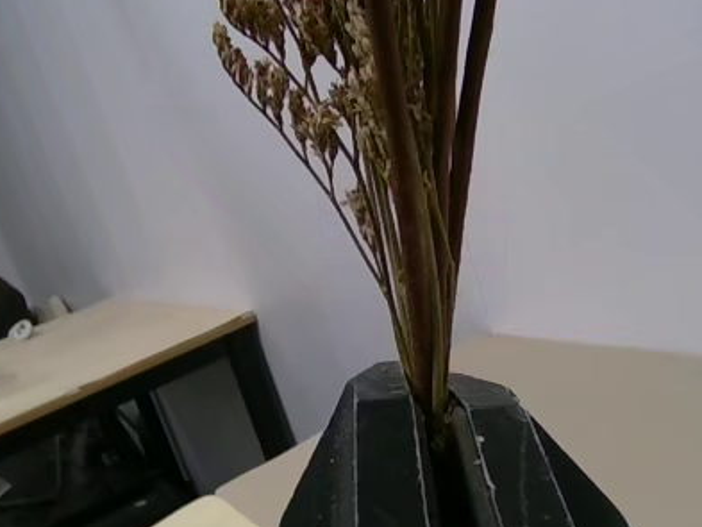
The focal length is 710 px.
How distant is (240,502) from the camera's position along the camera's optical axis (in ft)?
2.134

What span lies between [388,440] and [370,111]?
0.036m

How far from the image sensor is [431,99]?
79mm

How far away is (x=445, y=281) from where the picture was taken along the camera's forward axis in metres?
0.079

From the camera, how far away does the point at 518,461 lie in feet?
0.225

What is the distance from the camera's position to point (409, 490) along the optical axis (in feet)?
0.211

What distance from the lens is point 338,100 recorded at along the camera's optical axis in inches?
3.34

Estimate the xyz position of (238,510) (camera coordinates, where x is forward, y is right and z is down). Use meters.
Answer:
(0.639, -0.103, 0.228)

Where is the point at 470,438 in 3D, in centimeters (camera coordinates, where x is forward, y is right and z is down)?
(7.3, 1.3, 1.8)

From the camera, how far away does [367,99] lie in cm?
7.9

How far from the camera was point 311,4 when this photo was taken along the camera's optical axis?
0.275 ft

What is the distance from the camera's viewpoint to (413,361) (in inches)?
3.18

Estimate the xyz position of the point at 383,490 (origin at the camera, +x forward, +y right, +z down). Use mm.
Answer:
(64, 3, 21)

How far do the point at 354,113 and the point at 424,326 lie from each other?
2.5 cm

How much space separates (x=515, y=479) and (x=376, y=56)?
0.045m
